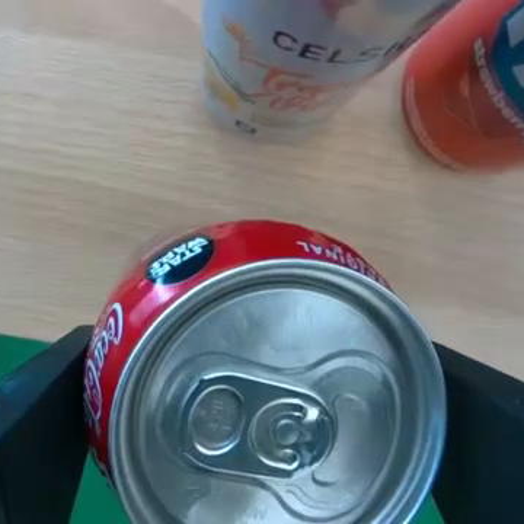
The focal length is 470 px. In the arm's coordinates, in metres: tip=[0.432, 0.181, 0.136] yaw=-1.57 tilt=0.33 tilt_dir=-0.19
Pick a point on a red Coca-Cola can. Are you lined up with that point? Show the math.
Red Coca-Cola can: at (265, 408)
Going straight down, the gripper lands at: (247, 349)
Offset right in the image ≈ -0.003 m
Offset up in the image ≈ -0.003 m
Image right, in the arm's axes = (cos(yaw), sin(yaw)) = (cos(-1.57), sin(-1.57)) = (0.001, -1.000)
Image up, in the arm's axes = (-sin(yaw), cos(yaw)) = (1.000, 0.001)
Move = offset right × image right + offset up × image up = -0.003 × (0.001, -1.000) + (-0.003) × (1.000, 0.001) = (-0.003, 0.003) m
Target = tip + move = (0.432, 0.181) + (-0.003, 0.003) = (0.429, 0.184) m
Distance to move = √((-0.003)² + 0.003²) = 0.004 m
Lined up (within 0.02 m)? 0.004 < 0.02, so yes
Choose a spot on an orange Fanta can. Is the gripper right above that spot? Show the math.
Orange Fanta can: at (520, 80)
Going straight down, the gripper lands at: (247, 349)
Offset right in the image ≈ 0.073 m
Offset up in the image ≈ 0.067 m
Image right, in the arm's axes = (cos(yaw), sin(yaw)) = (cos(-1.57), sin(-1.57)) = (0.001, -1.000)
Image up, in the arm's axes = (-sin(yaw), cos(yaw)) = (1.000, 0.001)
Move = offset right × image right + offset up × image up = 0.073 × (0.001, -1.000) + 0.067 × (1.000, 0.001) = (0.067, -0.073) m
Target = tip + move = (0.432, 0.181) + (0.067, -0.073) = (0.499, 0.108) m
Distance to move = √(0.067² + (-0.073)²) = 0.099 m
Lined up (within 0.02 m)? 0.099 ≥ 0.02, so no
